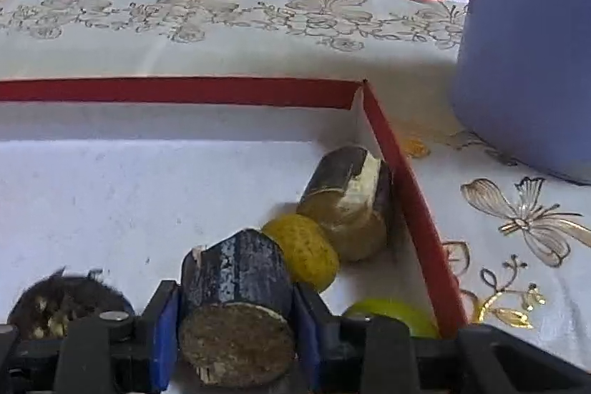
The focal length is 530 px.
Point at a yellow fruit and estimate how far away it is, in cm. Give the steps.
Location: (308, 253)
Opposite edges: (282, 215), (327, 286)
Size in pixels = √((327 - 282)² + (286 - 215)²) = 84 px
Physical size ≈ 2.9 cm
Distance from the camera = focal length × physical size / size in pixels = 530 × 2.9 / 84 = 18.3 cm
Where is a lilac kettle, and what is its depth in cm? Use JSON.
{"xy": [582, 40], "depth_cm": 21.9}
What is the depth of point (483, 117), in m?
0.28
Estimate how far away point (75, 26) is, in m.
0.42
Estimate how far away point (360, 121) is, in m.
0.25
